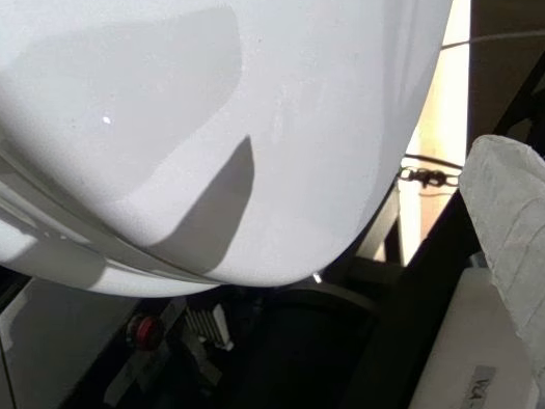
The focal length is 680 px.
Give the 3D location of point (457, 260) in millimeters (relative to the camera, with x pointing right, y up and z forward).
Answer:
(108, -33, 436)

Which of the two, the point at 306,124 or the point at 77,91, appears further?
the point at 306,124

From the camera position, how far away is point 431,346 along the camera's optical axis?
0.398 metres

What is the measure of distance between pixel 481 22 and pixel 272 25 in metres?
1.225

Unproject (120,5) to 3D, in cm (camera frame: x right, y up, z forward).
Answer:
(-2.8, 3.7, 12.2)

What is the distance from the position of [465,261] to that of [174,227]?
0.314 metres

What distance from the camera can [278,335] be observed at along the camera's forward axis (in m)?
0.466

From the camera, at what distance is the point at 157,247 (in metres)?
0.150

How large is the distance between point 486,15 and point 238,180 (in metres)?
1.234

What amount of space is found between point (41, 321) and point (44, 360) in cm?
2.7

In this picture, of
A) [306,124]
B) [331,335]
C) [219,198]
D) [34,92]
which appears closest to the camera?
[34,92]

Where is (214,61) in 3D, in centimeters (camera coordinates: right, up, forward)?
(-1.4, 3.3, 15.5)

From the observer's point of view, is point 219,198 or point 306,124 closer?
point 219,198

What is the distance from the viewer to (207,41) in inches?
5.92

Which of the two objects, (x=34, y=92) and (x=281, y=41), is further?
(x=281, y=41)

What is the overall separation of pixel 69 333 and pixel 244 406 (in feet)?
0.389

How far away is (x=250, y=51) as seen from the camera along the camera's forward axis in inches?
6.63

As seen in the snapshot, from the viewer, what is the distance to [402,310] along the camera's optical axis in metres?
0.420

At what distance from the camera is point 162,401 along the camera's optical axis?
53.8cm

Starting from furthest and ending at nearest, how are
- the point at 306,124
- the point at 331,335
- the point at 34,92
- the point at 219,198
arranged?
the point at 331,335 > the point at 306,124 > the point at 219,198 > the point at 34,92

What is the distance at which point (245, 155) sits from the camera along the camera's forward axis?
0.580 ft

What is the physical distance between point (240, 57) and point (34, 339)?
0.277 metres

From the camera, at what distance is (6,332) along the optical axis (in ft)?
1.172
